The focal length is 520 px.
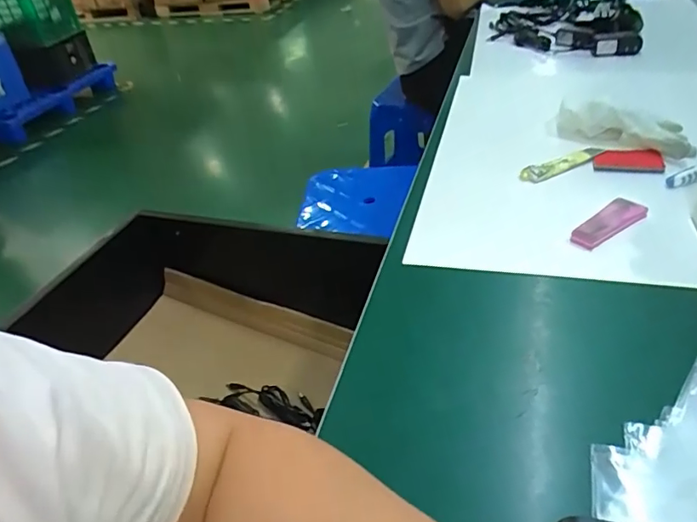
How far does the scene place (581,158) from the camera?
1.988 ft

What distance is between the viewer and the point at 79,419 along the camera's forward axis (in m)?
0.20

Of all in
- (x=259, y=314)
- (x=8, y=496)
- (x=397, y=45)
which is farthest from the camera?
(x=397, y=45)

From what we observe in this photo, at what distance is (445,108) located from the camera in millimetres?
793

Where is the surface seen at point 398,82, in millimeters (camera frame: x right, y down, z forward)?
(142, -510, 1496)

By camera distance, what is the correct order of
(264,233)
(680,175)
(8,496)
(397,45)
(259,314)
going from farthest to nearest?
(397,45) → (259,314) → (264,233) → (680,175) → (8,496)

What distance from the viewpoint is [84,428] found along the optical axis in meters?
0.20

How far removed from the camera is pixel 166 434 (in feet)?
0.78

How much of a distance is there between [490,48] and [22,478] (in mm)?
1014

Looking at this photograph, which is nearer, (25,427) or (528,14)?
(25,427)

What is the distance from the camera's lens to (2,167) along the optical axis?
237.6cm

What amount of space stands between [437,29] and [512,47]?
1.444 ft

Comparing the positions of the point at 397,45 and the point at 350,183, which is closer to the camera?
the point at 350,183

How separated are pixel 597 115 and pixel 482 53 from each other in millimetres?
406

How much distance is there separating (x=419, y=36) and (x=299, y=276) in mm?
889

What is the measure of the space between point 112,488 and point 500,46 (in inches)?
39.88

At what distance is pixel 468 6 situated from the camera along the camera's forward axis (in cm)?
128.3

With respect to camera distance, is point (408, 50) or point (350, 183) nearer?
point (350, 183)

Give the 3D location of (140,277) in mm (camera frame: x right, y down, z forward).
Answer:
(-349, 28, 873)

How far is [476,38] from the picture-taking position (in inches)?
40.03

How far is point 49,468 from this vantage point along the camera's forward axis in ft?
0.58

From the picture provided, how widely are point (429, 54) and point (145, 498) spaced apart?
139.2cm

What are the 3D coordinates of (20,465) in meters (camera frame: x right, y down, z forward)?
(-0.107, 0.067, 0.169)
